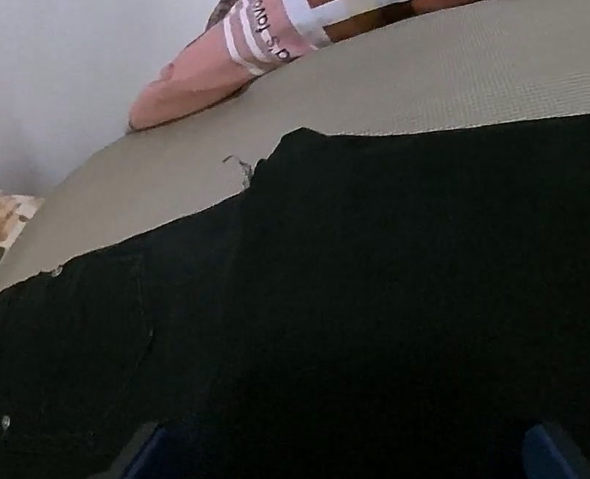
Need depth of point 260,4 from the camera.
The camera sees point 260,4 at a depth of 0.416 m.
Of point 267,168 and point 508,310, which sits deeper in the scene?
Of point 267,168 and point 508,310, the camera is farther from point 267,168.
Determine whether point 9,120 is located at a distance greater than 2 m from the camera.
no
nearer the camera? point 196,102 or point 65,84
Checking point 196,102 against point 65,84, the one with less depth is point 196,102.
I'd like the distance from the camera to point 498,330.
The picture puts point 498,330 at a depth of 0.121 m.
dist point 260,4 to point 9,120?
Point 260,4 and point 9,120 sit about 0.741 m from each other.
